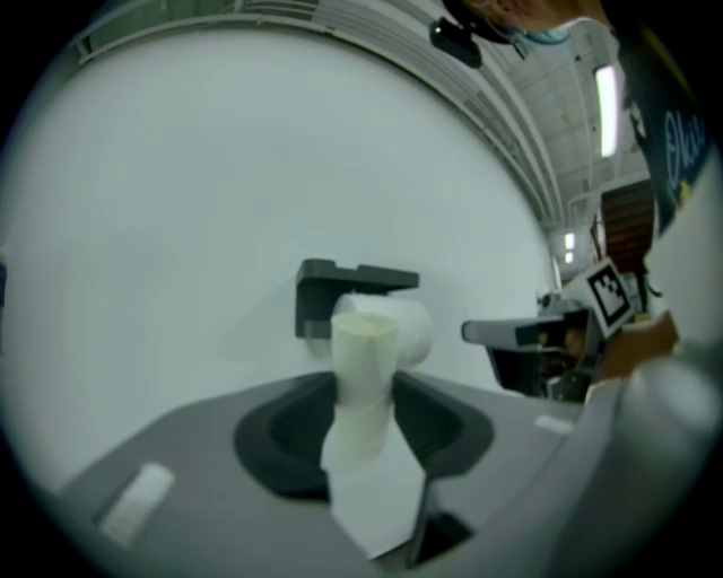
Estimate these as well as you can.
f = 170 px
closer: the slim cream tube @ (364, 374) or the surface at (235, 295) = slim cream tube @ (364, 374)
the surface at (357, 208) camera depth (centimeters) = 31
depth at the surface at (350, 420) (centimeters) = 10
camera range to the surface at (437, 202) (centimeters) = 43
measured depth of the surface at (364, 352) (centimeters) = 8
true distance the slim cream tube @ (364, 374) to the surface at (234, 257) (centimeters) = 24
